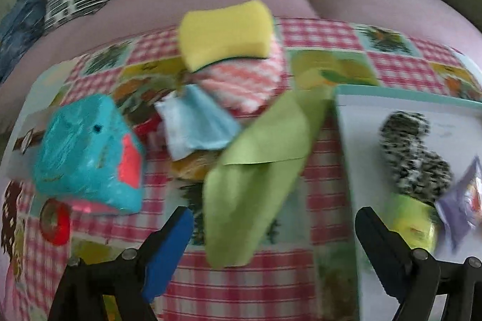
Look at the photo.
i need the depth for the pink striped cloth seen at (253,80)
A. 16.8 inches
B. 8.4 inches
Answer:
B
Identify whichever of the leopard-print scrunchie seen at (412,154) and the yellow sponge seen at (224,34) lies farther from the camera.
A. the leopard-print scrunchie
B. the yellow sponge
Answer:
B
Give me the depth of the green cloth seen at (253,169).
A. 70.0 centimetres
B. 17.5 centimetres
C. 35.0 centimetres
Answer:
B
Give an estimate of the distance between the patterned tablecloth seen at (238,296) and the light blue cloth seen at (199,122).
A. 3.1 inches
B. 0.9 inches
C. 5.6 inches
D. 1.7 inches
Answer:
C
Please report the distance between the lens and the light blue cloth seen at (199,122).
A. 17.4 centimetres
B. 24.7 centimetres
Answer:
A
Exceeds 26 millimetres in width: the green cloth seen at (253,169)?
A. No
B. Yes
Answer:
B
